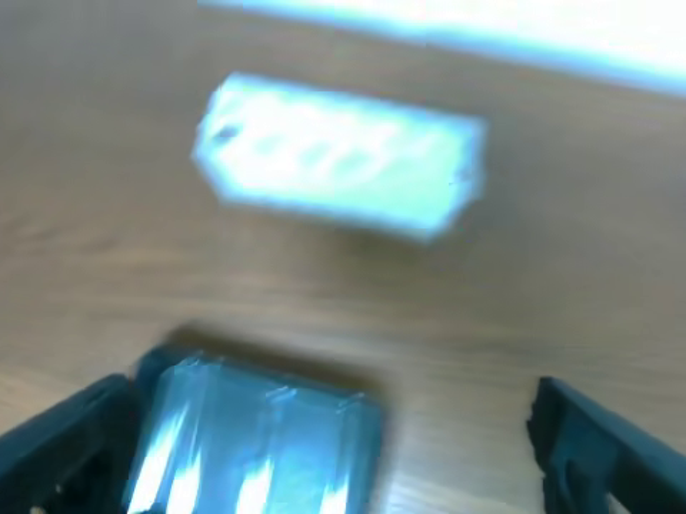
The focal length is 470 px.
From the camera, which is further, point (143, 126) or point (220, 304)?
point (143, 126)

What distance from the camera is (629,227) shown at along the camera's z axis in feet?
1.26

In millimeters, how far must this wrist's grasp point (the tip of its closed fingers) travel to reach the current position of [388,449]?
272

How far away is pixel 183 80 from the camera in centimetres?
42.2

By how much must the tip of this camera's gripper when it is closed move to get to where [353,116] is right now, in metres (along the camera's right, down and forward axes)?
(0.008, -0.124, 0.215)

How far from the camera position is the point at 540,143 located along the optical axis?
40.4 cm

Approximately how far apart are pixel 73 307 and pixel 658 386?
18.14 inches

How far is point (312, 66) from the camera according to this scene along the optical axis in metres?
0.42

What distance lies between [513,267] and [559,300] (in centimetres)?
4.3

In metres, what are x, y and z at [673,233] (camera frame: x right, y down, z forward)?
(0.271, -0.019, 0.384)

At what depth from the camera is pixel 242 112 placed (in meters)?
0.31

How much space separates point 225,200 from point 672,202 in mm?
374

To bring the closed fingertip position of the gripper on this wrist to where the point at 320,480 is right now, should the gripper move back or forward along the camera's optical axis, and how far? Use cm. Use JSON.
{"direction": "forward", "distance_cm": 23.6}

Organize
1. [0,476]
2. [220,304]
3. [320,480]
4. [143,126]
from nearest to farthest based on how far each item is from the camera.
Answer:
[0,476] → [320,480] → [220,304] → [143,126]

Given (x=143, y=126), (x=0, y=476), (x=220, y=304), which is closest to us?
(x=0, y=476)

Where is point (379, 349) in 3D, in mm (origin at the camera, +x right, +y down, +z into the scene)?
(28, 71, 362)

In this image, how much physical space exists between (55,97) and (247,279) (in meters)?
0.25

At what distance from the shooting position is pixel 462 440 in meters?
0.34

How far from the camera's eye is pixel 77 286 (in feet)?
1.23

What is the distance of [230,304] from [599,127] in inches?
13.72

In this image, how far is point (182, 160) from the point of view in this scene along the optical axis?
0.40m

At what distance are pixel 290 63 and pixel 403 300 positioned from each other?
0.24 m

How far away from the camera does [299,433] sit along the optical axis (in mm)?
343

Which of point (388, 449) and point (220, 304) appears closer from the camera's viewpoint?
point (388, 449)

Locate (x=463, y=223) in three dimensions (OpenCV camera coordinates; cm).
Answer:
(10.0, -2.8, 38.8)

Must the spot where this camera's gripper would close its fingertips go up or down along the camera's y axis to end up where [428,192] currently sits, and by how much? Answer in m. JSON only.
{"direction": "up", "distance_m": 0.076}
